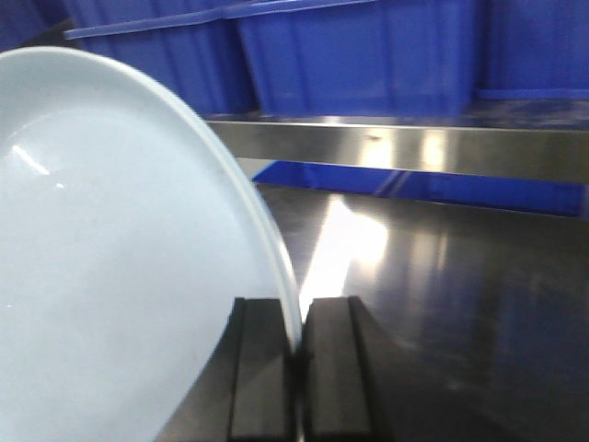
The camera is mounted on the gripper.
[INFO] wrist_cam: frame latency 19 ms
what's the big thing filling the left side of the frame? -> A white plate or shallow dish
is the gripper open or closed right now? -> Closed, gripping something
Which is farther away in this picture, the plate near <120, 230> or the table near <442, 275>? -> The table is further away.
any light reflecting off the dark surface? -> Yes, there's a bright reflection on it.
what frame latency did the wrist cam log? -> 19 ms
